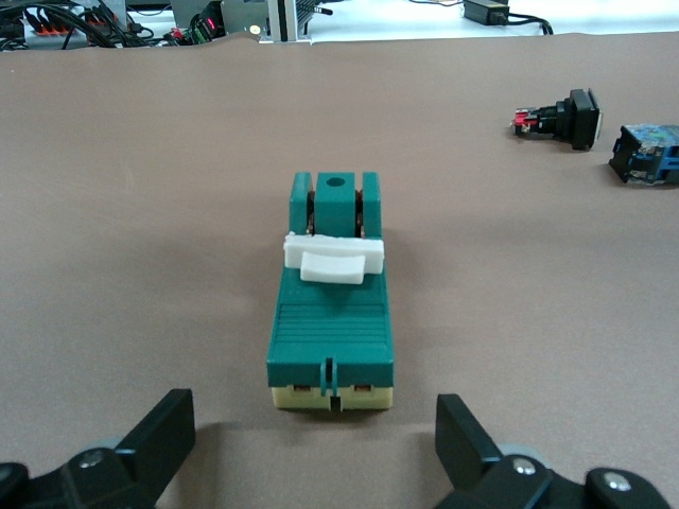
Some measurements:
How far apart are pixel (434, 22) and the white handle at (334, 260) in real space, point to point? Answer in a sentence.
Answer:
They're about 79.1 cm apart.
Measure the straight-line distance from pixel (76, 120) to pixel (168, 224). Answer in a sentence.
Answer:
It's about 23.9 cm.
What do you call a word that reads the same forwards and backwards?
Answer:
A palindrome
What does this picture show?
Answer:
It shows a robot gripper's view of a green and white plastic component on a plain work surface, with a couple of smaller parts and some cables further away.
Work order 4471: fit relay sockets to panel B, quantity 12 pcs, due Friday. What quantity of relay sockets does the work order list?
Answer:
12 pcs
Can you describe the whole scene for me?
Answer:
A green plastic component with a white clip across it and a cream base lies on a brownish-grey surface, with two black gripper fingers reaching in from the bottom edge. Two smaller parts, one mostly black and one black and blue, sit towards the upper right. Cables and other equipment are visible along the top of the picture.
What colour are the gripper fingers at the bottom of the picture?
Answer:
The gripper fingers are black.
